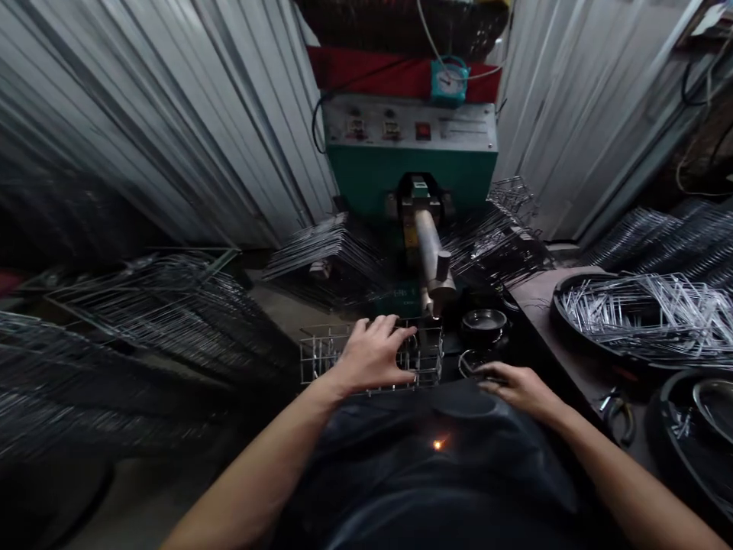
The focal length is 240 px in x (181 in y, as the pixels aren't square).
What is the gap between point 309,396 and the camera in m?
0.320

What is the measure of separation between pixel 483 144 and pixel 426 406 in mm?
741

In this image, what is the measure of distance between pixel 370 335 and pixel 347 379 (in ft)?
0.247

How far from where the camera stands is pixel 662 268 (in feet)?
2.783

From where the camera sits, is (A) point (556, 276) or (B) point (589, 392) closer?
(B) point (589, 392)

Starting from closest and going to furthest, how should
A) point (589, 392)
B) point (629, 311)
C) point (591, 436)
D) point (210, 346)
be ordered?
point (591, 436)
point (589, 392)
point (629, 311)
point (210, 346)

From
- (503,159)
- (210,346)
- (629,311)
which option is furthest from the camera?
(503,159)

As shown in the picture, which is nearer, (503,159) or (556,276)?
(556,276)

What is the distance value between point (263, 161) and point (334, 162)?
29.39 inches

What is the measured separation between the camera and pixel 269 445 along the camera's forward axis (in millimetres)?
286

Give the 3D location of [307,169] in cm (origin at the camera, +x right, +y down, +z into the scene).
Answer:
(-22.5, -59.5, 118.2)

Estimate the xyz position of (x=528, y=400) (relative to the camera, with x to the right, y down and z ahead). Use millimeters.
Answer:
(197, 212, 254)

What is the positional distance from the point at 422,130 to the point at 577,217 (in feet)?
4.744

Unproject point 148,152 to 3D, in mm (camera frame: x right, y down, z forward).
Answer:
(-734, -586, 1201)

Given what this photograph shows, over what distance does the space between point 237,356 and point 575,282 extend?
3.774 feet

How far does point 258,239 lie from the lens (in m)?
1.623

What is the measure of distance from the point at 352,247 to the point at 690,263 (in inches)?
61.89

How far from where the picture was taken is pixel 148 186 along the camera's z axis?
53.83 inches

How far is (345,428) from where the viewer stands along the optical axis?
18.35 inches

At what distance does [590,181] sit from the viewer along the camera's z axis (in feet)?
3.415

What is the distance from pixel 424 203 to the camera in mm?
511

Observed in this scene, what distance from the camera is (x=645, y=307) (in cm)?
50.1

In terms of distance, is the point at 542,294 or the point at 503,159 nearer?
the point at 542,294
